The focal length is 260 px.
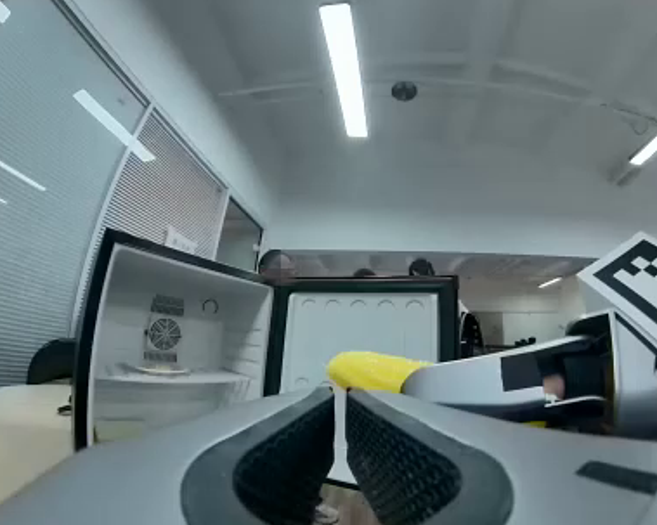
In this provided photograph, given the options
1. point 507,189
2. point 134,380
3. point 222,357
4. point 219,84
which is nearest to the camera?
point 134,380

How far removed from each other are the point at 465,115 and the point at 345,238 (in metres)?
2.104

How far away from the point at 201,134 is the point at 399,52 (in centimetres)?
207.5

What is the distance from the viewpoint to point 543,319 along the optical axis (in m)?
3.460

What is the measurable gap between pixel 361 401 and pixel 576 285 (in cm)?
510.9

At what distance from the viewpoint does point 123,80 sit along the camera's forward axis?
1.185 meters

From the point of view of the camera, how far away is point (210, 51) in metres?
1.904

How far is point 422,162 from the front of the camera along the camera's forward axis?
3172 mm

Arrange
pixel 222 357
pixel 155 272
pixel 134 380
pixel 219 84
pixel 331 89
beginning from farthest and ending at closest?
1. pixel 331 89
2. pixel 219 84
3. pixel 222 357
4. pixel 155 272
5. pixel 134 380

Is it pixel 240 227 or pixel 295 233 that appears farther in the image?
pixel 295 233

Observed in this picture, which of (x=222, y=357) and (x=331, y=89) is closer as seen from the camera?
(x=222, y=357)

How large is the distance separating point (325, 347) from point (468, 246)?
2839 mm

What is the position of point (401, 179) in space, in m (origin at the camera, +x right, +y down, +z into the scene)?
(0.934, -1.073, 3.196)

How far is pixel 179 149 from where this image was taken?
179.1 centimetres

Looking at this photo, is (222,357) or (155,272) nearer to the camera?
(155,272)

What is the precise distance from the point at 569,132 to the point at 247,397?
423.7 cm

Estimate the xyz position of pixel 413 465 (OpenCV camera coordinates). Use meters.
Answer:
(0.025, 0.061, 0.065)

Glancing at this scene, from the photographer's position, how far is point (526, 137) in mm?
2676

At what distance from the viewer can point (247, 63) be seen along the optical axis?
7.617ft

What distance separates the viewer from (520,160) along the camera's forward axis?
2867mm

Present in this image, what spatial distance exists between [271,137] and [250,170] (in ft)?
2.402

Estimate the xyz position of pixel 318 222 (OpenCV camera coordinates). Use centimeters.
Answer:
(-13.5, -51.3, 332.9)

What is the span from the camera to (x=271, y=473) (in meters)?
0.068
